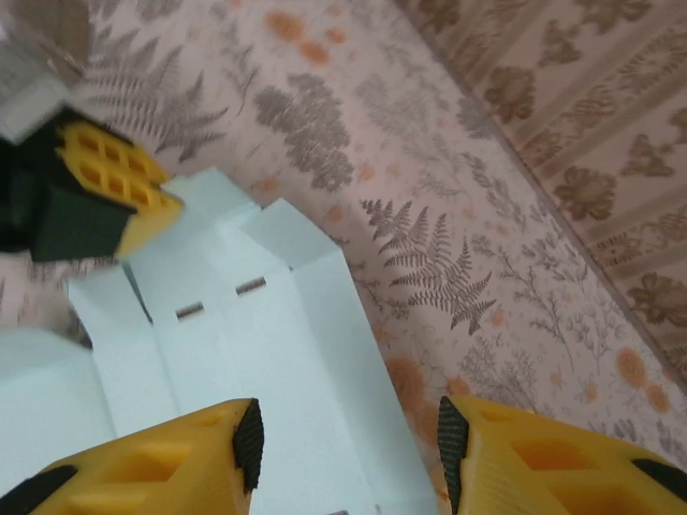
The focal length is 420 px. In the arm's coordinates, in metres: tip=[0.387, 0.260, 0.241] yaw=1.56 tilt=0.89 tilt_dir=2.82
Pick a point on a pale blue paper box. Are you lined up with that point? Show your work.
Pale blue paper box: at (248, 355)
Where the gripper would land, going straight down: (236, 430)
Error right in the picture ≈ 0.000 m
Error up in the picture ≈ 0.045 m
Picture right, in the arm's axes = (cos(yaw), sin(yaw)) = (cos(1.56), sin(1.56)) = (0.011, 1.000)
Picture up, in the arm's axes = (-sin(yaw), cos(yaw)) = (-1.000, 0.011)
Move = error right * picture right + error up * picture up = 0.000 * (0.011, 1.000) + 0.045 * (-1.000, 0.011) = (-0.045, 0.000) m
Target = tip + move = (0.387, 0.260) + (-0.045, 0.000) = (0.342, 0.260) m
Distance to move = sqrt((-0.045)^2 + 0.000^2) = 0.045 m
Lined up (within 0.02 m)? 0.045 >= 0.02, so no
